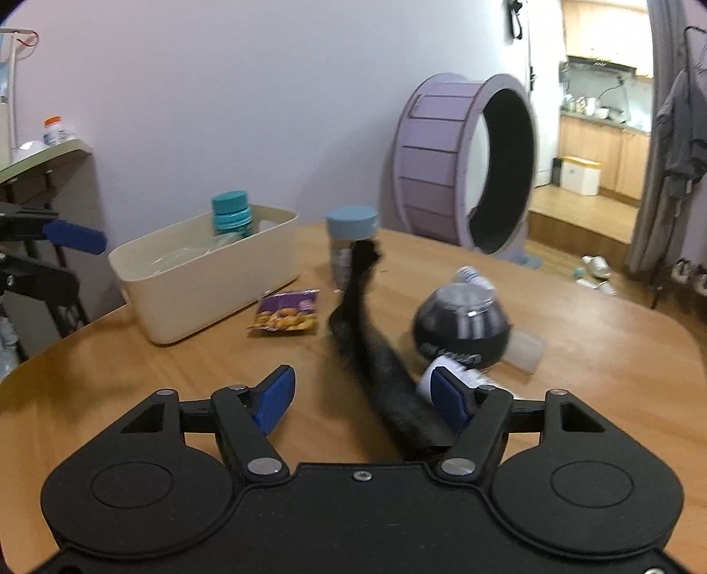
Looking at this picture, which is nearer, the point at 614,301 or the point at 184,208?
the point at 614,301

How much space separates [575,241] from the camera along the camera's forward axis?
1.704m

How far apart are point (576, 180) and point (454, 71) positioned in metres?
1.888

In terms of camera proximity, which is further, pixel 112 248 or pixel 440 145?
pixel 440 145

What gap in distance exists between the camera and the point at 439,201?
3.494 ft

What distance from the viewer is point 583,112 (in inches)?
95.58

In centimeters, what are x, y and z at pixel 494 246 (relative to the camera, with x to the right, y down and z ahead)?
(61.1, -22.1, 142.5)

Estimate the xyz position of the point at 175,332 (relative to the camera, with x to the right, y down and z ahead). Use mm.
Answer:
(-166, 35, 258)

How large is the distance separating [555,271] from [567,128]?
2.191 m

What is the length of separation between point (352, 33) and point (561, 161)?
258.3cm

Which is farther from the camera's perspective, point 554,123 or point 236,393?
point 554,123

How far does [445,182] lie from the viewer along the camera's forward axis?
3.311 ft

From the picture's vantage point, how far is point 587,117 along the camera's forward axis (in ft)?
7.727

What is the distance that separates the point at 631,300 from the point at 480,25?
66.10 inches

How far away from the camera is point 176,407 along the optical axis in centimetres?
7.9

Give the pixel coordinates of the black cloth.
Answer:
[376,353]

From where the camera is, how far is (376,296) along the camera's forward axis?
0.331m

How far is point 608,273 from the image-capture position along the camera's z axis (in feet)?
4.592
